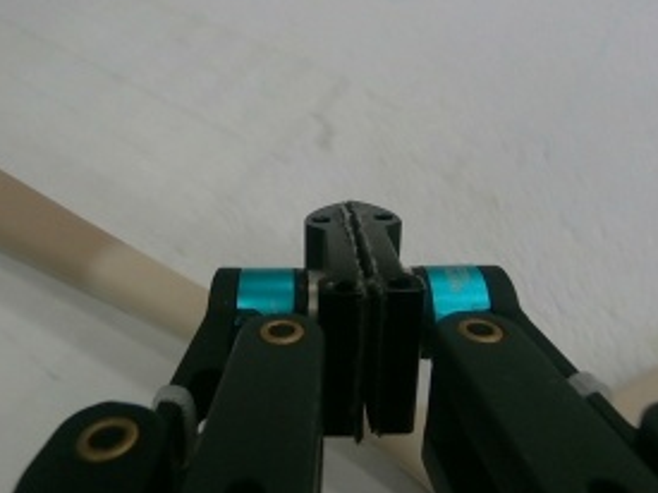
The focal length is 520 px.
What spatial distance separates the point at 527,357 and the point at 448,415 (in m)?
0.013

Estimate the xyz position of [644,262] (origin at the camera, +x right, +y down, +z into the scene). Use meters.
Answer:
(0.089, 0.004, 0.153)

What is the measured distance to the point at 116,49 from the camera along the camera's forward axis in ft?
0.691

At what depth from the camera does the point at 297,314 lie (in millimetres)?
75

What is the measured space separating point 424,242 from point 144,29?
157mm

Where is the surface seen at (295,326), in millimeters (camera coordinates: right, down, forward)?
(-5, 11, 72)

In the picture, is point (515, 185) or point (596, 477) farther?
point (515, 185)

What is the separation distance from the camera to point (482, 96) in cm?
19.3

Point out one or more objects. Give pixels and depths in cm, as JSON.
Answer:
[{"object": "spoon handle", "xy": [15, 238], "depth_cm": 14.5}]

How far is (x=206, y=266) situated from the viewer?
151 millimetres

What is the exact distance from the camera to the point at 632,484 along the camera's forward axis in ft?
0.153

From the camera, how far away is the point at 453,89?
195mm

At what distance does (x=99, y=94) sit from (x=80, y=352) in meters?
0.108

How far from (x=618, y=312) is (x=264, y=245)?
0.099 metres

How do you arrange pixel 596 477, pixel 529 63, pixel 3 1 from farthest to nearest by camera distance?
pixel 3 1 → pixel 529 63 → pixel 596 477

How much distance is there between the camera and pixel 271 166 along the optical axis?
0.569 feet

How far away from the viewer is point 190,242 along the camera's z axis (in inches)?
6.12

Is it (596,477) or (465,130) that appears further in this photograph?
(465,130)
